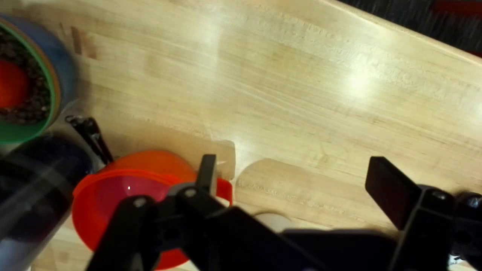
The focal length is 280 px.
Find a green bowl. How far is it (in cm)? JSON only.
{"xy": [17, 132], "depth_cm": 27.6}
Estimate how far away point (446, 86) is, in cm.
29.5
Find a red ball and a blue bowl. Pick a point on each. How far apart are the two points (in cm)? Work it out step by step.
Red ball: at (13, 84), depth ≈ 24.8 cm
Blue bowl: at (67, 71), depth ≈ 26.9 cm
Difference across the image ≈ 4.0 cm
Depth difference = 26.9 - 24.8 = 2.1 cm
Distance = √(difference across the image² + depth difference²) = √(4.0² + 2.1²) = 4.5 cm
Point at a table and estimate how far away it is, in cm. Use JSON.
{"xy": [285, 94], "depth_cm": 30.1}
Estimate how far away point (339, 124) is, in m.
0.32
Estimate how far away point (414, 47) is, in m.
0.28
